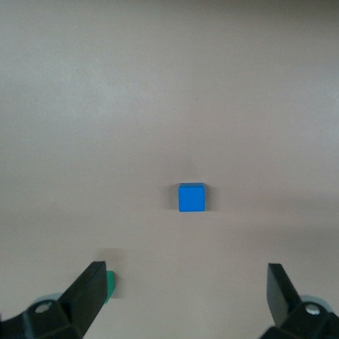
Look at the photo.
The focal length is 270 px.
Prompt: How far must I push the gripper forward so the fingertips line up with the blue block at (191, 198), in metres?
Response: 0.371

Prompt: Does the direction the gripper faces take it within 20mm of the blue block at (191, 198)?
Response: no

